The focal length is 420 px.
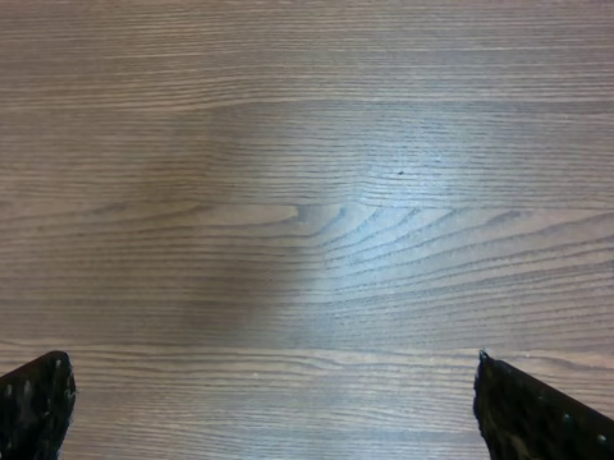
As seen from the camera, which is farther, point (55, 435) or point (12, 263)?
point (12, 263)

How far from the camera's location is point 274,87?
0.35 metres

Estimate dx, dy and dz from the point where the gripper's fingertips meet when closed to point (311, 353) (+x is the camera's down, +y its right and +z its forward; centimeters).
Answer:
(7.2, 1.0, 26.4)

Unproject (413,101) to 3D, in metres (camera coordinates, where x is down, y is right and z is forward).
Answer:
(-0.108, 0.089, 0.356)

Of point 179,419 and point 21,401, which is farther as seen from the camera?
point 179,419

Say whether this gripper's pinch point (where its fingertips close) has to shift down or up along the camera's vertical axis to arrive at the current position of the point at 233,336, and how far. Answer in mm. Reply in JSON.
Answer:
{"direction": "down", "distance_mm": 58}

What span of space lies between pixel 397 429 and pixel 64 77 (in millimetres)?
419

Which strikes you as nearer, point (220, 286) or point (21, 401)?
point (21, 401)

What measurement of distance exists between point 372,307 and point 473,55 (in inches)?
9.02

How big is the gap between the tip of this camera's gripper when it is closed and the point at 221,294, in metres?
0.27

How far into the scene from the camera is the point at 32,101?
1.121 feet

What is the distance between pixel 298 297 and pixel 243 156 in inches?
5.06

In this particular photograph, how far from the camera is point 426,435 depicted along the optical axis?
0.36 m

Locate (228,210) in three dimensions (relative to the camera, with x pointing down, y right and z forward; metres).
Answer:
(-0.017, -0.068, 0.352)

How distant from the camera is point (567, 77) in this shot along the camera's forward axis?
361 millimetres

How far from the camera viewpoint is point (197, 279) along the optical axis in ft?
1.16

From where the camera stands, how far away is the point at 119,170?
346 millimetres

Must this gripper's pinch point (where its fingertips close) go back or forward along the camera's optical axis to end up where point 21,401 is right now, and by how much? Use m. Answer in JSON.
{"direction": "back", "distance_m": 0.023}

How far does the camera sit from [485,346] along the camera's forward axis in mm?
365

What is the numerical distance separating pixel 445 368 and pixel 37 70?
0.43m

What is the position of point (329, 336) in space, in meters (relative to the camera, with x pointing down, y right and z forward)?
(0.092, 0.018, 0.359)

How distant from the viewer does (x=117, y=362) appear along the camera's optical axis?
351 mm

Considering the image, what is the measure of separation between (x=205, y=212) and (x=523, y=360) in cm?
30.1

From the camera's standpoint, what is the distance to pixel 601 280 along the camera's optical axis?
0.37 metres

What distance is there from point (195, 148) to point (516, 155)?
0.27m
